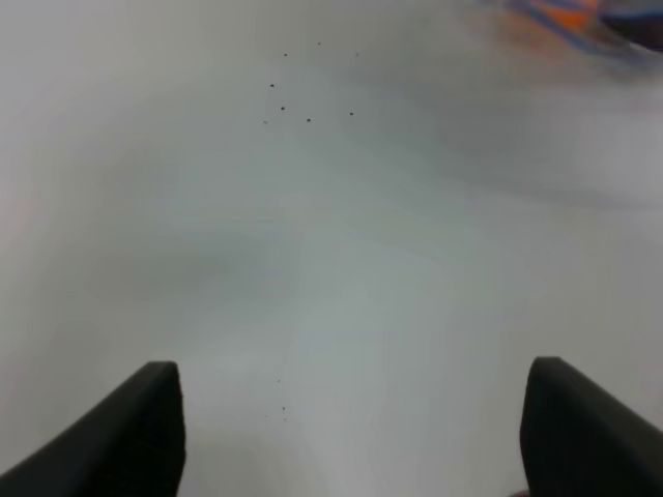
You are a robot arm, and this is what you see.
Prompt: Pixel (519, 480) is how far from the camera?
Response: I'd estimate 14.9 inches.

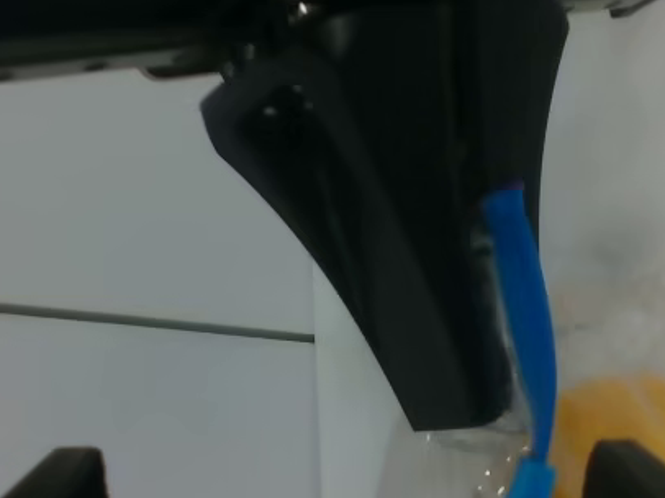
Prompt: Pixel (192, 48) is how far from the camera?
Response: I'd estimate 5.8 inches.

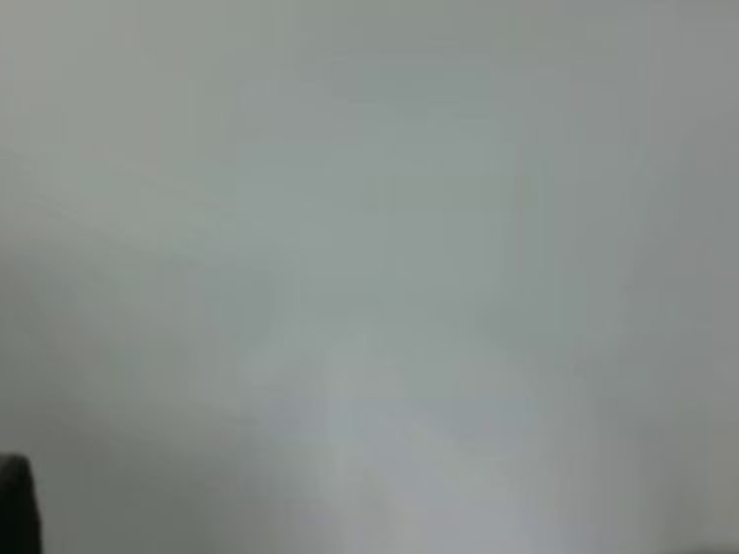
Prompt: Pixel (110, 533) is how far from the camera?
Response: I'd estimate 11.7 inches.

